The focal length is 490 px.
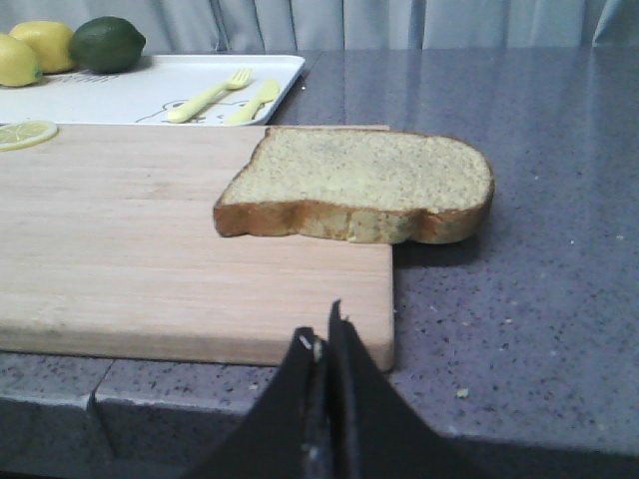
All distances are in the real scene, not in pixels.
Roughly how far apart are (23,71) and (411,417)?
0.646 meters

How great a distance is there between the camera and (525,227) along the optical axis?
284mm

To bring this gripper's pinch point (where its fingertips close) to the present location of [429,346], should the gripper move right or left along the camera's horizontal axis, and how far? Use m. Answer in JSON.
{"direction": "right", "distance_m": 0.044}

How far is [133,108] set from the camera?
0.506 metres

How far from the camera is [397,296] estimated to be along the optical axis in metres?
0.235

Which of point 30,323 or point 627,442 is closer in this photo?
point 627,442

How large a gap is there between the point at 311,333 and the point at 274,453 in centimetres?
4.6

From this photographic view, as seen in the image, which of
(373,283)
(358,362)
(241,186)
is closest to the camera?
(358,362)

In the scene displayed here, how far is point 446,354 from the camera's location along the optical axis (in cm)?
20.1

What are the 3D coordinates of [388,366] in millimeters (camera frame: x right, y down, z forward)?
(29, 54, 193)

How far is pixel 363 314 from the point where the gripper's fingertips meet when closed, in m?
0.085

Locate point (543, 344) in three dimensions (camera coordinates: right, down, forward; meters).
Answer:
(0.093, 0.048, 0.204)

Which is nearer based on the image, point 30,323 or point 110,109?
point 30,323

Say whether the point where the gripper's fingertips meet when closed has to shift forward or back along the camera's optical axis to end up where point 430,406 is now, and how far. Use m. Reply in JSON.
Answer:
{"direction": "forward", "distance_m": 0.063}

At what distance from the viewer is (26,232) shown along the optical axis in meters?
0.268

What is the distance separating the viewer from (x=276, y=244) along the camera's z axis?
0.249 meters

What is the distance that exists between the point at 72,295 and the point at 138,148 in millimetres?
176

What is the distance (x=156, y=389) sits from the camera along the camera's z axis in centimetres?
19.2

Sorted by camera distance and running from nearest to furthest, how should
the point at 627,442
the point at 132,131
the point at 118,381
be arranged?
the point at 627,442 < the point at 118,381 < the point at 132,131

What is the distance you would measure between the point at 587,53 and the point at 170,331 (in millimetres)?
659

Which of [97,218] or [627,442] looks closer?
[627,442]

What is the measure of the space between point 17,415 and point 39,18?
0.778 metres

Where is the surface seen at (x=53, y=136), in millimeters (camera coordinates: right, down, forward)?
(-209, -73, 395)

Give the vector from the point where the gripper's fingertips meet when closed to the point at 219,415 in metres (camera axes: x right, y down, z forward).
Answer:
(-0.039, 0.038, 0.067)

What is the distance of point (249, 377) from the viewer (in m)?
0.194

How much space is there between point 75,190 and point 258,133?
14.0 centimetres

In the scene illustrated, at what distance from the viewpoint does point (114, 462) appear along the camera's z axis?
0.664 ft
